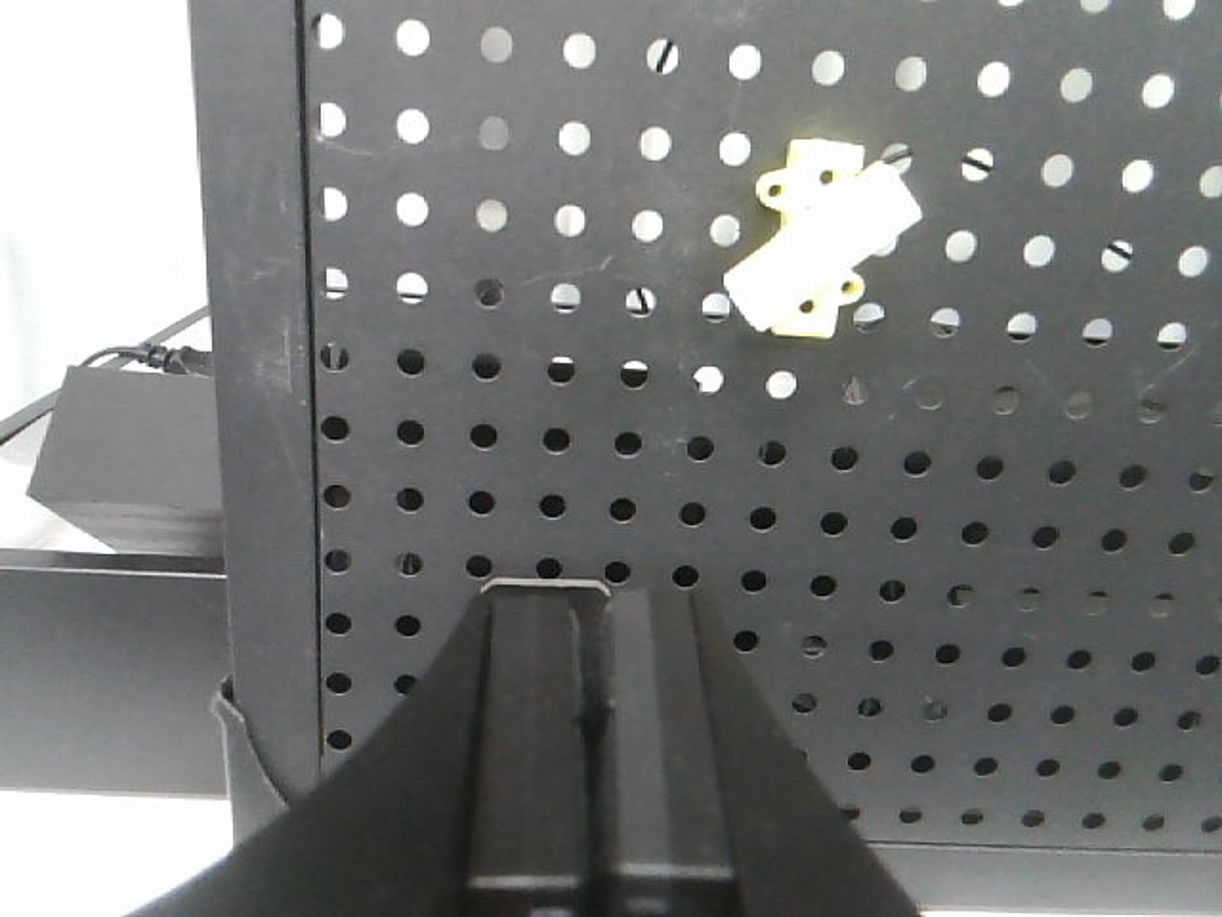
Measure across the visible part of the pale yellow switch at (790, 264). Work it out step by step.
True span ≈ 3.7 cm
Endpoints: (748, 322), (863, 165)
Span in pixels = √((863 − 748)² + (322 − 165)²) = 195 px
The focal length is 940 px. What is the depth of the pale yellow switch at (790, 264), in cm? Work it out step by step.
Distance = focal length × true span ÷ span in pixels = 940 × 3.7 ÷ 195 = 17.8 cm
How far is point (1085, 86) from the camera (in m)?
0.178
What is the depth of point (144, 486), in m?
0.245
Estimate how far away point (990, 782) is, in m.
0.229
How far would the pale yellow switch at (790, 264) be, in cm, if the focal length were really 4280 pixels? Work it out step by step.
Distance = focal length × true span ÷ span in pixels = 4280 × 3.7 ÷ 195 = 81.2 cm
